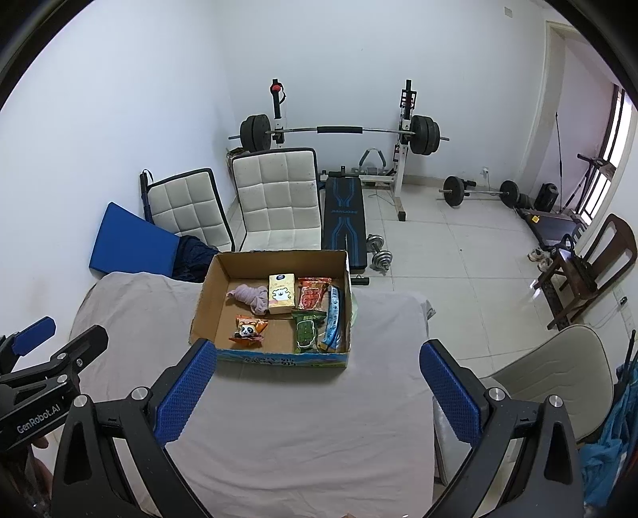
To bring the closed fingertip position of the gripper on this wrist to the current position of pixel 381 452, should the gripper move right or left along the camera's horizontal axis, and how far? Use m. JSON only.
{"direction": "right", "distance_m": 0.126}

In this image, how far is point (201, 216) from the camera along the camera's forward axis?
3.546 ft

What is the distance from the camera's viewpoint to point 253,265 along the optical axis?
0.61m

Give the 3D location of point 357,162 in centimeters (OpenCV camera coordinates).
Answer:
(35.5, -94.8, 202.0)

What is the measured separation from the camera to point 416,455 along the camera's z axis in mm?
363

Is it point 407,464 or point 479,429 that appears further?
point 407,464

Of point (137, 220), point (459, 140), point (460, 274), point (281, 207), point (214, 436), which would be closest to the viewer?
point (214, 436)

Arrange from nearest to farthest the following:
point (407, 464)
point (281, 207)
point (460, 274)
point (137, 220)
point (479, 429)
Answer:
1. point (479, 429)
2. point (407, 464)
3. point (137, 220)
4. point (281, 207)
5. point (460, 274)

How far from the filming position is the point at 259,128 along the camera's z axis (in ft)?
4.96

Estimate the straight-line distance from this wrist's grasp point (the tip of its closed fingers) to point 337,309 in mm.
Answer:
430

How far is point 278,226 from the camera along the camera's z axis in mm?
1229

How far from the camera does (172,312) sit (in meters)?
0.60

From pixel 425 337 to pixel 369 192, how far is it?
182.8 cm

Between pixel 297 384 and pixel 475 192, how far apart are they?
246.3 centimetres

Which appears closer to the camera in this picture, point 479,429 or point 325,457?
point 479,429

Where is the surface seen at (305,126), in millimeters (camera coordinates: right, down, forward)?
(-103, -1200, 1820)

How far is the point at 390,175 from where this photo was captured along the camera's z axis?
205.1 cm

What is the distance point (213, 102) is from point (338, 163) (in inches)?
47.37

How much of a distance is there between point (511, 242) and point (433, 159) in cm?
106.1

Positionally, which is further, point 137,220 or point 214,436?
point 137,220

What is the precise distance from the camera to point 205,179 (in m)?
0.97

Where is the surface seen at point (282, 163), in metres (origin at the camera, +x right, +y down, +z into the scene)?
(-0.155, -0.466, 1.005)

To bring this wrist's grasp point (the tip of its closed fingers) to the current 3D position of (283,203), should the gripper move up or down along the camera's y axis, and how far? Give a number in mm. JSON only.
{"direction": "up", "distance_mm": 353}

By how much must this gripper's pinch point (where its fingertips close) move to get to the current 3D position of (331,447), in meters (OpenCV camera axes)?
(0.027, 0.316, 0.264)

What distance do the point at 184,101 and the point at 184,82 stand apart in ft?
0.45

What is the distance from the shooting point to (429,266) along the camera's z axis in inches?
61.53

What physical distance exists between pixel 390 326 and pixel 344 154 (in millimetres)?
1819
